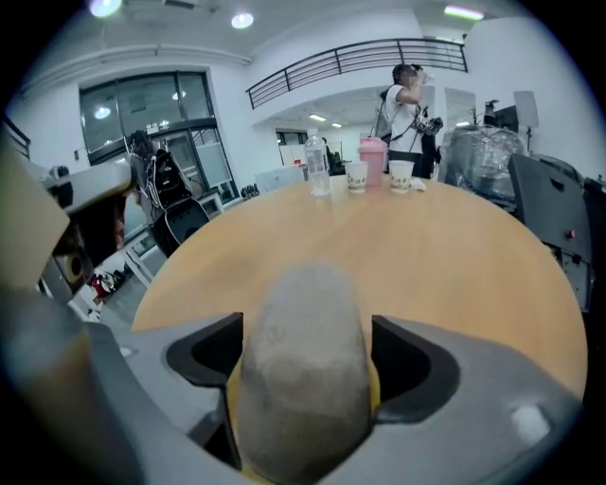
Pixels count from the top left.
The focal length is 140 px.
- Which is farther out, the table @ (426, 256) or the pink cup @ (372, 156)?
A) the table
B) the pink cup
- B
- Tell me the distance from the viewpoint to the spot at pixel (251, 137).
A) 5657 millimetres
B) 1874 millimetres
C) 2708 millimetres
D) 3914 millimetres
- D
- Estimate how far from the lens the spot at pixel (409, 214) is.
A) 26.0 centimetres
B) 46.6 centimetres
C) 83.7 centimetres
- A
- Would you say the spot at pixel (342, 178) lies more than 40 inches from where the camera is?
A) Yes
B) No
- B
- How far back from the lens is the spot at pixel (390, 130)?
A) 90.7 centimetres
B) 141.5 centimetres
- A
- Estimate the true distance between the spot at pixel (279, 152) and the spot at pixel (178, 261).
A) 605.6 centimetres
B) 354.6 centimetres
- A
